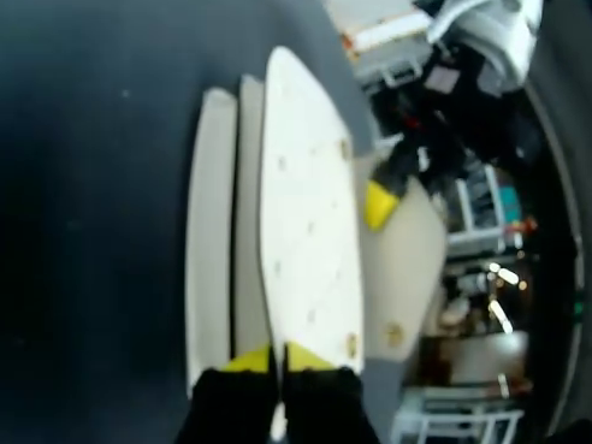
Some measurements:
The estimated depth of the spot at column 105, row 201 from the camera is 93 mm.
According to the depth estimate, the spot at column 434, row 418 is 2064 mm from the camera.
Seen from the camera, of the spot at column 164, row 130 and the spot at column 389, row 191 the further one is the spot at column 389, row 191.
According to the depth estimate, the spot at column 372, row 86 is 3282 mm from the camera.
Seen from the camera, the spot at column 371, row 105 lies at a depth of 3379 mm.
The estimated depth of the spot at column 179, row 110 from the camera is 136 mm.
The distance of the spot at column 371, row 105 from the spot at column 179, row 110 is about 3827 mm.
